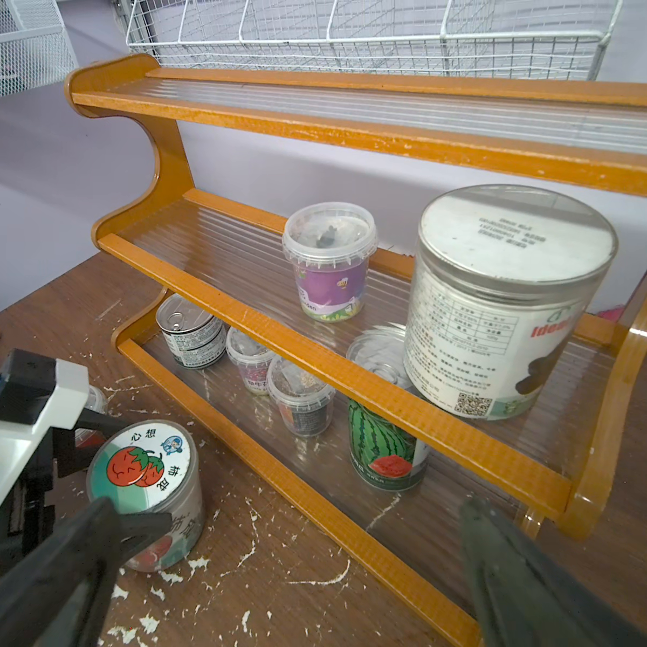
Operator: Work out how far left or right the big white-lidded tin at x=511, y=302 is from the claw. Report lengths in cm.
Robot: Estimate: 9.8 cm right.
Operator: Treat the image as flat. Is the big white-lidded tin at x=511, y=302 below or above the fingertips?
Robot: The big white-lidded tin at x=511, y=302 appears above the fingertips in the image.
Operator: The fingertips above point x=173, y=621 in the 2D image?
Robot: Yes.
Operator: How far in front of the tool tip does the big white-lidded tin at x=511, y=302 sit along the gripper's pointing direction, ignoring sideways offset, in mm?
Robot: 83 mm more.
